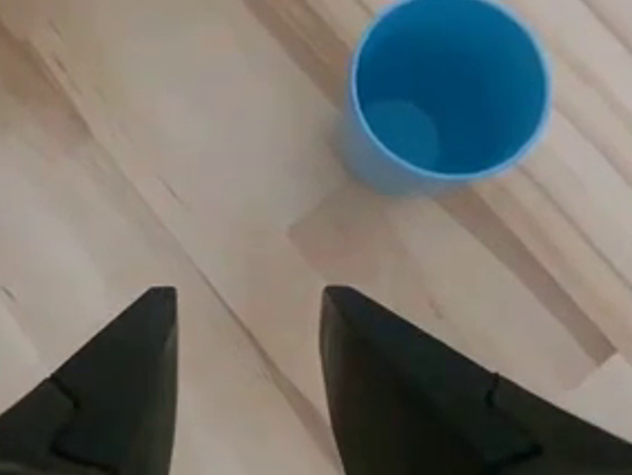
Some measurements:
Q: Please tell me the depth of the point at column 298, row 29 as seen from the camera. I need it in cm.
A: 39.6 cm
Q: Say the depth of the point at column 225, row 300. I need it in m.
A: 0.374 m
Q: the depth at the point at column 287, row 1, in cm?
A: 39.7 cm
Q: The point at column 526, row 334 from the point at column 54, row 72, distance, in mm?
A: 286 mm
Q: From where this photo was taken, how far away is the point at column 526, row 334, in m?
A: 0.391 m
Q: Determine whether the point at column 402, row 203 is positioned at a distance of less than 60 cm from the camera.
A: Yep
